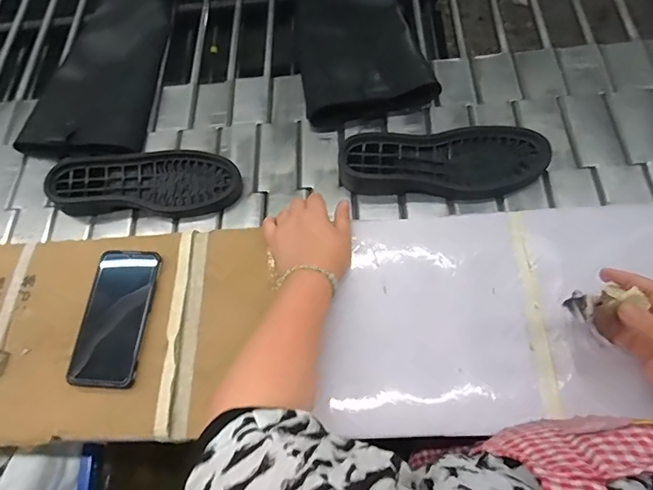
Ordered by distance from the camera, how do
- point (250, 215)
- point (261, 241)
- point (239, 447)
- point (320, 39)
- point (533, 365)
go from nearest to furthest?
1. point (239, 447)
2. point (533, 365)
3. point (261, 241)
4. point (250, 215)
5. point (320, 39)

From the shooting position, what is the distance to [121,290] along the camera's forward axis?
555 mm

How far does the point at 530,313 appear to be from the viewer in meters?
0.505

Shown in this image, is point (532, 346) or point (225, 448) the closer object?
point (225, 448)

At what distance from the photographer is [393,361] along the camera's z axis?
0.515 meters

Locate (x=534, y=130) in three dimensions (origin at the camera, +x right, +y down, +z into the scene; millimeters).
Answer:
(288, -159, 648)

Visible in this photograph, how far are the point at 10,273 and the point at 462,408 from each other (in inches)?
22.81

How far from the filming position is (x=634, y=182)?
24.70 inches

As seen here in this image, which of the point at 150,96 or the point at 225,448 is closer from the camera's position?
the point at 225,448

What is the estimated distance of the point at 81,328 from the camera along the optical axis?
543mm

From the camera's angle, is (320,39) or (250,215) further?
(320,39)

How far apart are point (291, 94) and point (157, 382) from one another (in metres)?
0.463

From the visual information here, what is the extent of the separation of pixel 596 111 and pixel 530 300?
33.7 centimetres

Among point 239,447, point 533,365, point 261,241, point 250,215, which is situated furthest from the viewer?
point 250,215

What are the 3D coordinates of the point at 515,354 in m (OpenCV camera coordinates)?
(0.199, 0.116, 0.494)

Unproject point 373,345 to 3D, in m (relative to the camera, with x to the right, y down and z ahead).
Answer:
(0.053, 0.113, 0.519)

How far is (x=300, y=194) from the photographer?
0.650 meters

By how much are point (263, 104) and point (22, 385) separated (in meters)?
0.499

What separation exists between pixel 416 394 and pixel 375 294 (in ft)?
0.383

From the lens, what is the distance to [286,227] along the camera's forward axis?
1.803 feet

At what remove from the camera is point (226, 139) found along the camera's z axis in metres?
0.701

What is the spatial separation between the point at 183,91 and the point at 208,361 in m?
0.465

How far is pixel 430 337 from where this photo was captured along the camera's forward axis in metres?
0.515
